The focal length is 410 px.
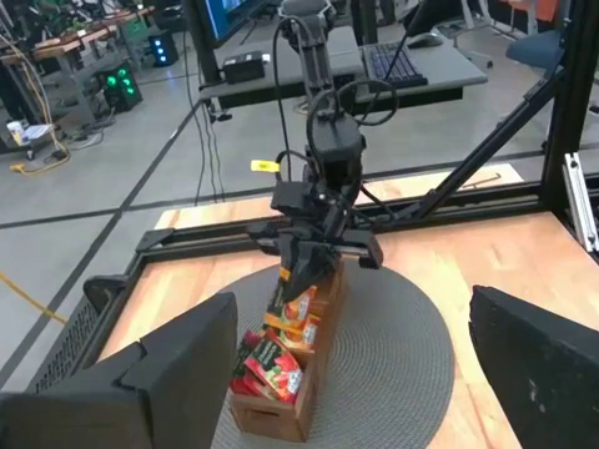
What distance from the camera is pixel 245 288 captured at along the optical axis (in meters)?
0.637

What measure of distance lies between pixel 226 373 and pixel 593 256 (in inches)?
25.15

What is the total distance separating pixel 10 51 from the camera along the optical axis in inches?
147.88

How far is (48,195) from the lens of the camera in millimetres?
3180

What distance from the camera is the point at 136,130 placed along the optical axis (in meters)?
4.079

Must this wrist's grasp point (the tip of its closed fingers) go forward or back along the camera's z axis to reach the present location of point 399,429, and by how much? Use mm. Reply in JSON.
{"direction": "forward", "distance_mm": 304}

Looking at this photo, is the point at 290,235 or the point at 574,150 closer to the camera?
the point at 290,235

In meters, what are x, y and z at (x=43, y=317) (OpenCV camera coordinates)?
(-1.252, 0.455, 1.995)

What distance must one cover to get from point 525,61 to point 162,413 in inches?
116.29

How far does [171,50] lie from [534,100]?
18.705ft

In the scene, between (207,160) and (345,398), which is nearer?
(345,398)

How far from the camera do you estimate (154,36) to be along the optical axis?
5.291m

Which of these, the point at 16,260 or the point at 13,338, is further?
the point at 16,260

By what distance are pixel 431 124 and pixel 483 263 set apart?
2.568 metres

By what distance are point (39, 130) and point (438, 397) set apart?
4.517 m

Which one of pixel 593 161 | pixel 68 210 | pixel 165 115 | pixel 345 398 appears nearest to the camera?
pixel 345 398

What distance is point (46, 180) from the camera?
11.217 feet

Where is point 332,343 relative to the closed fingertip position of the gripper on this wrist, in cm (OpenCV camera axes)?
(2.9, 13.4, 41.1)

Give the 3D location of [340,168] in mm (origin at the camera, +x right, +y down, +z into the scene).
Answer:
(50, -69, 500)

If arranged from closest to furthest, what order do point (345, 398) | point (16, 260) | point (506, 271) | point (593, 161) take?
point (345, 398) < point (506, 271) < point (593, 161) < point (16, 260)

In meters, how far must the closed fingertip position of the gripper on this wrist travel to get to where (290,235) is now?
0.390

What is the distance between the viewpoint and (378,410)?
0.434 m

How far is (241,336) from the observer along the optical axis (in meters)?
0.559

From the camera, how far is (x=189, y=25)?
1.021 m

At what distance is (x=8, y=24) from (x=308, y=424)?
15.404 ft

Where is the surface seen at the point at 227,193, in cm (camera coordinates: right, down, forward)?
(-46.7, -19.9, 266.3)

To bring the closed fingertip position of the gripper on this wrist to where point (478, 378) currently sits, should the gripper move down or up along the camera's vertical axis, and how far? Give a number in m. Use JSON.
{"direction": "down", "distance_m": 0.153}
